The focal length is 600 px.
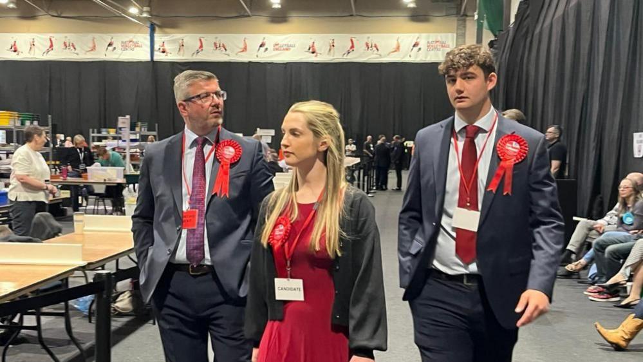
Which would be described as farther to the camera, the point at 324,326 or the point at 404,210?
the point at 404,210

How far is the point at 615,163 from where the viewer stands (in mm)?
6441

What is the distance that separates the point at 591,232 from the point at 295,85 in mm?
15065

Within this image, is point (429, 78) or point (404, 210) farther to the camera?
point (429, 78)

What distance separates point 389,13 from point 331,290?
63.3 feet

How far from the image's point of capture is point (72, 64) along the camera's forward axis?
21016 mm

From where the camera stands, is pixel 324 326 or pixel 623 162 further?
pixel 623 162

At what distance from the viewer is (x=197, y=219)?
203 cm

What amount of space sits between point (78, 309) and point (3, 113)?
7329 millimetres

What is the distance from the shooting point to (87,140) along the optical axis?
21.5m

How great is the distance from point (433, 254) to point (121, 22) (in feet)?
68.9

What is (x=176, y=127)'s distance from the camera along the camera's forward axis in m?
21.6

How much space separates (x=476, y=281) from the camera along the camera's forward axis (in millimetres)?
1879

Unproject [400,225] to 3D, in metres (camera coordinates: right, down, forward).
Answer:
(0.28, 0.16, 2.11)

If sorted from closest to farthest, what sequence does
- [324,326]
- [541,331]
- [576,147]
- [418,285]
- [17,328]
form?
1. [324,326]
2. [418,285]
3. [17,328]
4. [541,331]
5. [576,147]

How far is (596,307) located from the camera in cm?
512

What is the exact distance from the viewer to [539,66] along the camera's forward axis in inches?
388

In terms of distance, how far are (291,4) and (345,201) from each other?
19634 millimetres

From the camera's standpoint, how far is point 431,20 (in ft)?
64.9

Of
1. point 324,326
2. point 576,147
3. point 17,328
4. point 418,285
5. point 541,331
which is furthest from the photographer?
point 576,147

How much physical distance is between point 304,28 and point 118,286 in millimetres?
16441

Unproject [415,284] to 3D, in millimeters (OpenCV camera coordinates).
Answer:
(307, 338, 1961)

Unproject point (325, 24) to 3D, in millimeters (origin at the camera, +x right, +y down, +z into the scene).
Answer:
(130, -5282, 20203)
